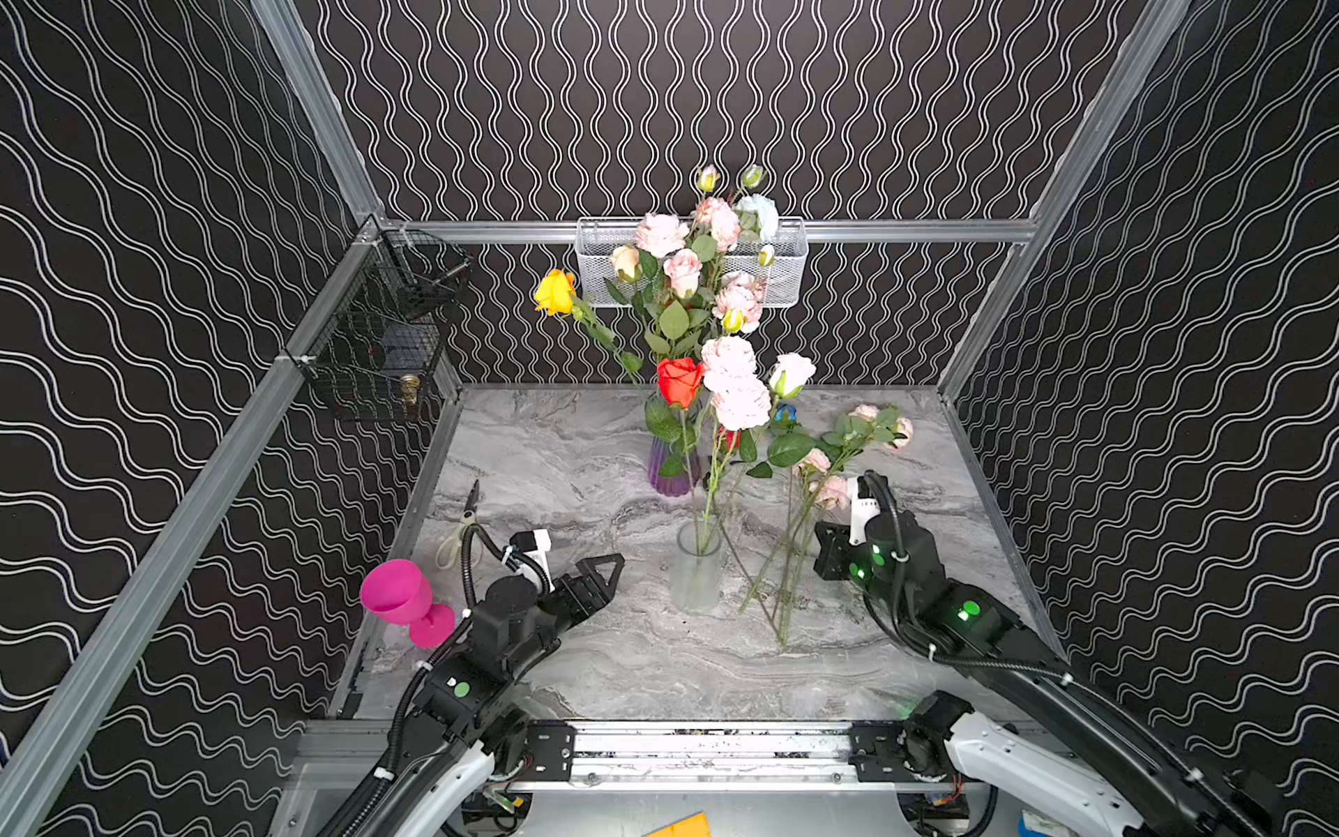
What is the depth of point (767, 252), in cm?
79.9
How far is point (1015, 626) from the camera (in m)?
0.525
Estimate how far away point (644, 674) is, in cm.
82.9
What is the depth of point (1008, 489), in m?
1.041
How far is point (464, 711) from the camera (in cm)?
54.9
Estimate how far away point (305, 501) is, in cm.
77.5
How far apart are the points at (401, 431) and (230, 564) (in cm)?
44.7
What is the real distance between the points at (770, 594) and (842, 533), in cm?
27.1
